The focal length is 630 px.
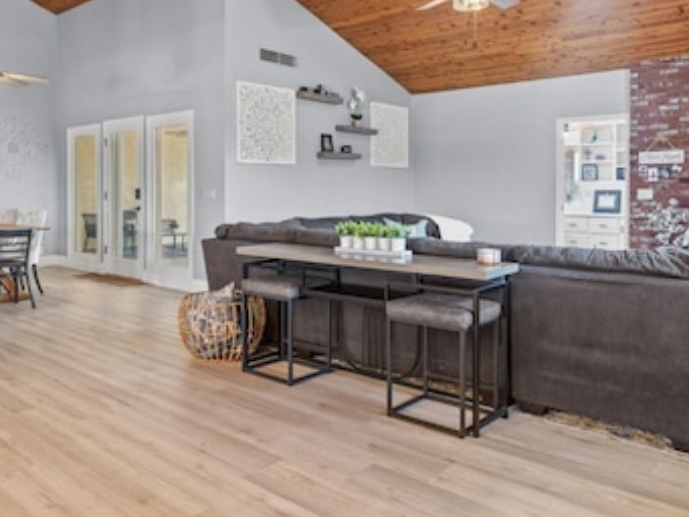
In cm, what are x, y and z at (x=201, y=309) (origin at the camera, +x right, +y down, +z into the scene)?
(-97, 33, 432)

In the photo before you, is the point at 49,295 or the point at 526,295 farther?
the point at 49,295

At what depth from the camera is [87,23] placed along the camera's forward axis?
833 cm

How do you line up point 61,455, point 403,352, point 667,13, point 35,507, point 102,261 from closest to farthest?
point 35,507, point 61,455, point 403,352, point 667,13, point 102,261

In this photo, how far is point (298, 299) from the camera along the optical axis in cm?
414

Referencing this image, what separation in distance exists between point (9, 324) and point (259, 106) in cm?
335

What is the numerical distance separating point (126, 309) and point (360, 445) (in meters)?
3.78

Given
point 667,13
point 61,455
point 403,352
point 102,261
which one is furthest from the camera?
point 102,261

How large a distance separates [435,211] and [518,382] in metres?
6.07

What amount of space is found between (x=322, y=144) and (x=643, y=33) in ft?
12.7

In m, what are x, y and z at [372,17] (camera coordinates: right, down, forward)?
(0.34, -2.94, 7.35)

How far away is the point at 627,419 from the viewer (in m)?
3.08

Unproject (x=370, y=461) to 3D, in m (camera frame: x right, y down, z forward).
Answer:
(0.11, 0.87, 2.86)

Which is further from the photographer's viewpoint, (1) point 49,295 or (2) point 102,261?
(2) point 102,261

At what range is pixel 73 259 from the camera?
9026 mm

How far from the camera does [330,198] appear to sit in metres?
8.04

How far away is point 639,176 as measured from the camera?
23.8ft

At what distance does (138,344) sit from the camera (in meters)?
4.83

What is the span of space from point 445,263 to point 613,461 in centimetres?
118

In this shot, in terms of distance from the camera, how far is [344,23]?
25.1 ft

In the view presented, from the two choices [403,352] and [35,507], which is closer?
[35,507]

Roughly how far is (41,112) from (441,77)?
5.75m

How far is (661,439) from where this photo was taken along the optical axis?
3080 mm
